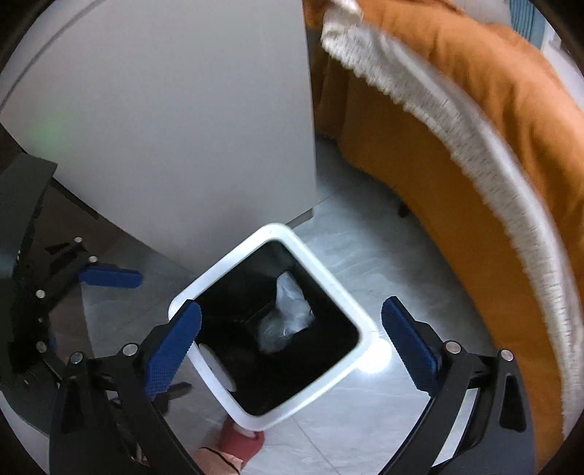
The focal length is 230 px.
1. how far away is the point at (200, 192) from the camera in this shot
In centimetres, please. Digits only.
30.3
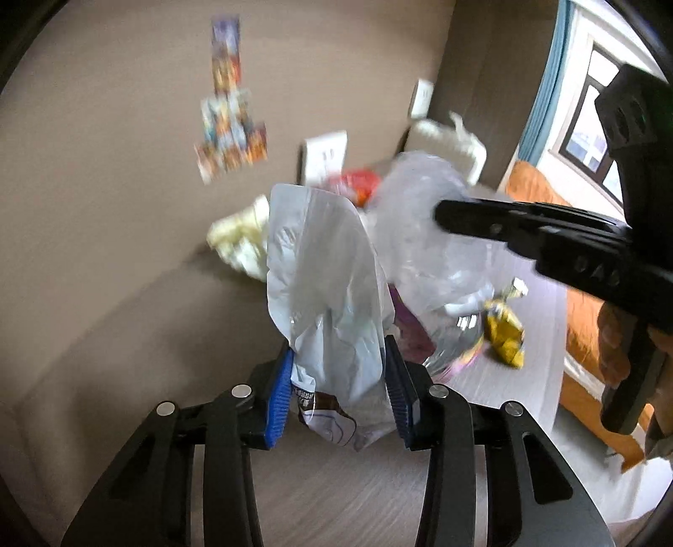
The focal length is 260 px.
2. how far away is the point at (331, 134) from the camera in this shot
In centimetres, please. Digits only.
32.7
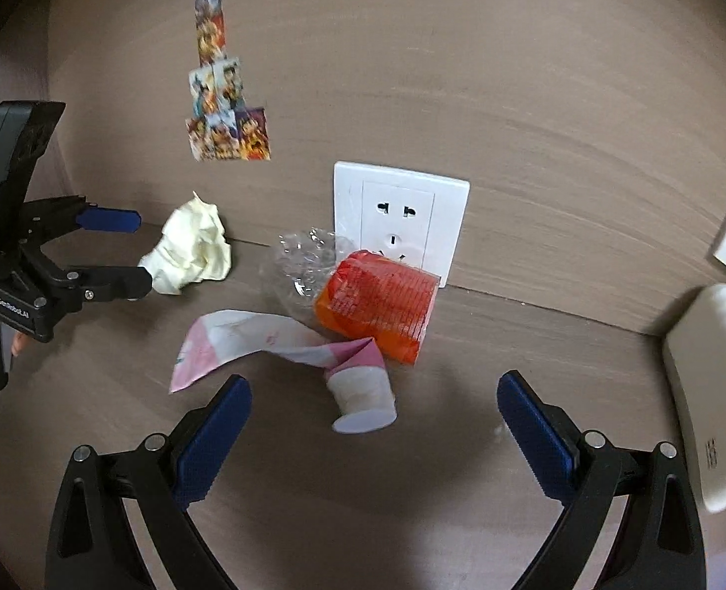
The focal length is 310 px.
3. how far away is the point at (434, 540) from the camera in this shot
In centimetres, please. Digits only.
10.2
